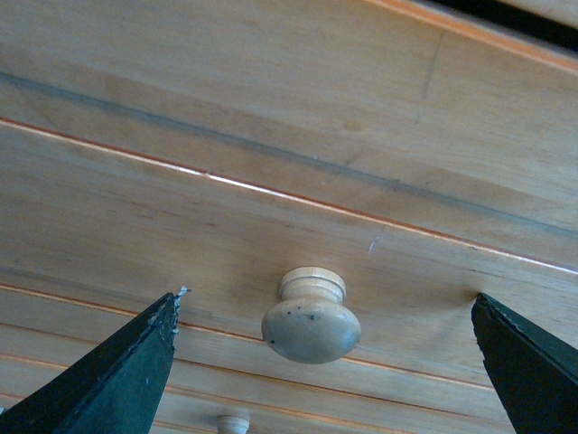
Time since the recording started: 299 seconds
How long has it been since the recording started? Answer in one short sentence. It has been 299 seconds since the recording started.
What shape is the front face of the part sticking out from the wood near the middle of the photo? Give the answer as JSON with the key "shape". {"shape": "round"}
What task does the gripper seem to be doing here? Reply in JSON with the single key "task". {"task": "opening or closing a drawer"}
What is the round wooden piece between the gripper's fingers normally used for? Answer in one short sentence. It is held to pull something open or push it shut.
Order the spot at (322, 339) and the spot at (35, 307) by distance to the camera: which is closest? The spot at (322, 339)
